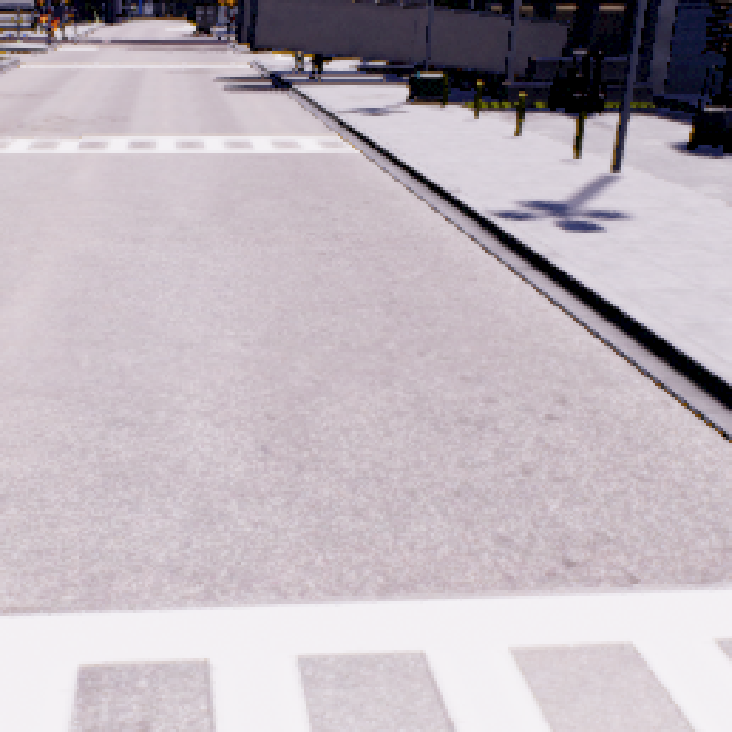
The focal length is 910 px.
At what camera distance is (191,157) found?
78.0 ft

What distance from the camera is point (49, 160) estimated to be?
22.6m

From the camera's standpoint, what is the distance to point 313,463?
27.5 feet

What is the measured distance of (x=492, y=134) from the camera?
91.2 ft

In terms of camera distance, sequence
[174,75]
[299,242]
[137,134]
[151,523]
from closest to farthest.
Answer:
[151,523], [299,242], [137,134], [174,75]

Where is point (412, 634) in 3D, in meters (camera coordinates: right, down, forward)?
(0.27, 1.78, 6.28)

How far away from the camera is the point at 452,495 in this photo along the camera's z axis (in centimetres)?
806

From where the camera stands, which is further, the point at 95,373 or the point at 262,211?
the point at 262,211

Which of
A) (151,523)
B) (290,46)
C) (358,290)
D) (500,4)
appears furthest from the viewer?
(500,4)

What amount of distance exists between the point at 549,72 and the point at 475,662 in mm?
34049

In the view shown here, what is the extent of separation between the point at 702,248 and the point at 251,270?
290 inches

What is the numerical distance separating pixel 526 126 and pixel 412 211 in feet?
46.3

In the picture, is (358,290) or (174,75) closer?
(358,290)

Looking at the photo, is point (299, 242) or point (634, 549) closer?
point (634, 549)

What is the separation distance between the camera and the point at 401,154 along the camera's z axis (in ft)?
77.3

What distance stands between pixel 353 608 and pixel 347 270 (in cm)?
850

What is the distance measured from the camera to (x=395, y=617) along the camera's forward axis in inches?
253

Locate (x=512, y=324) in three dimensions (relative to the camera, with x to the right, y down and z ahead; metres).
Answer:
(1.83, -0.57, 12.36)

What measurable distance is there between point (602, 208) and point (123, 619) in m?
14.5

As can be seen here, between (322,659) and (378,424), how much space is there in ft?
11.8

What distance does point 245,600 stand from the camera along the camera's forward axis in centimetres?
643

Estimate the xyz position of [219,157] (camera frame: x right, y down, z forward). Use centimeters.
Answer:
(-403, -565, 2393)

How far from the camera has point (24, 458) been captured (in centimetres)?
803
